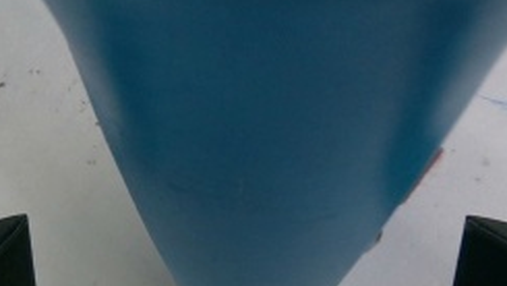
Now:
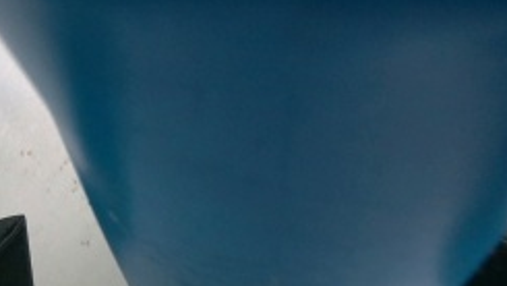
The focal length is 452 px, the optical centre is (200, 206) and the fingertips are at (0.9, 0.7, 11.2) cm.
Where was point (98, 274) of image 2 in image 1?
[102, 192]
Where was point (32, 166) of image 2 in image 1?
[40, 85]
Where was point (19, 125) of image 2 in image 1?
[28, 43]
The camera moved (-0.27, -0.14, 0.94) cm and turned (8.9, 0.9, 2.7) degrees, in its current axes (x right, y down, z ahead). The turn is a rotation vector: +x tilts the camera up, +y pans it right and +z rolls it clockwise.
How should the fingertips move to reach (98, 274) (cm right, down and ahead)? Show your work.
In image 1: (102, 192)
Lens distortion: small
Without the rotation = (102, 192) rotated by (-8.9, -0.9, -2.7) degrees = (95, 267)
Disparity in y = 267 - 274 = -7 px, too small to triangulate
Depth by eye: about 17.4 cm
Right of the camera = (x - centre x) * depth / focal length = (98 - 200) * 17.4 / 452 = -3.9 cm
Down from the camera = (y - centre y) * depth / focal length = (274 - 206) * 17.4 / 452 = 2.6 cm
Offset = (right, down, depth) - fingertips = (-3.9, 2.6, 17.4) - (0.9, 0.7, 11.2) = (-4.8, 1.9, 6.2) cm
Would the fingertips close on that exact spot? no
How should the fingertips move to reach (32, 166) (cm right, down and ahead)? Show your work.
In image 1: (40, 85)
Lens distortion: small
Without the rotation = (40, 85) rotated by (-8.9, -0.9, -2.7) degrees = (33, 165)
Disparity in x = 33 - 32 = 1 px, too small to triangulate
Depth by eye: about 20.3 cm
Right of the camera = (x - centre x) * depth / focal length = (32 - 200) * 20.3 / 452 = -7.5 cm
Down from the camera = (y - centre y) * depth / focal length = (166 - 206) * 20.3 / 452 = -1.8 cm
Offset = (right, down, depth) - fingertips = (-7.5, -1.8, 20.3) - (0.9, 0.7, 11.2) = (-8.4, -2.5, 9.1) cm
Would the fingertips close on that exact spot? no
